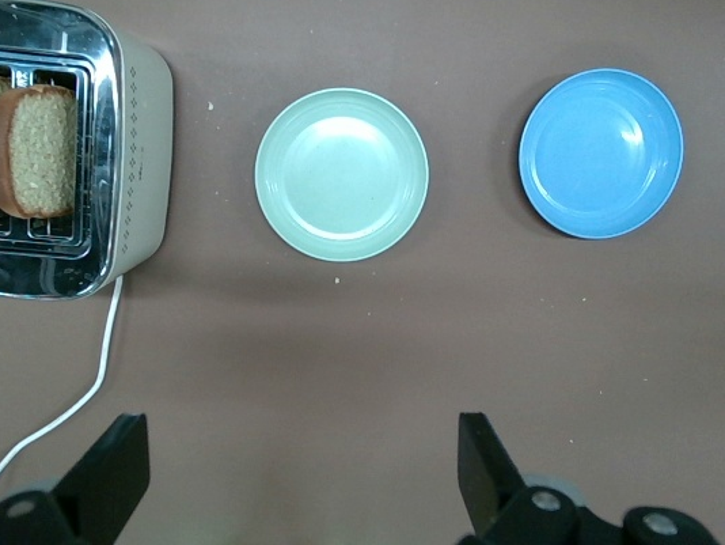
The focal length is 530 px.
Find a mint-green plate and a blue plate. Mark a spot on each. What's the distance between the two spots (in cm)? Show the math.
Mint-green plate: at (341, 163), depth ≈ 62.2 cm
Blue plate: at (600, 158), depth ≈ 63.0 cm
Offset across the image ≈ 31.2 cm
Depth offset = 63.0 − 62.2 = 0.8 cm
Distance = √(offset across the image² + depth offset²) = √(31.2² + 0.8²) = 31.2 cm
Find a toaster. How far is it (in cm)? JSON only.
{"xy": [25, 38], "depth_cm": 42.0}
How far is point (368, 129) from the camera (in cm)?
61.5
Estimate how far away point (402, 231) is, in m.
0.622
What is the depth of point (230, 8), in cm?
60.0
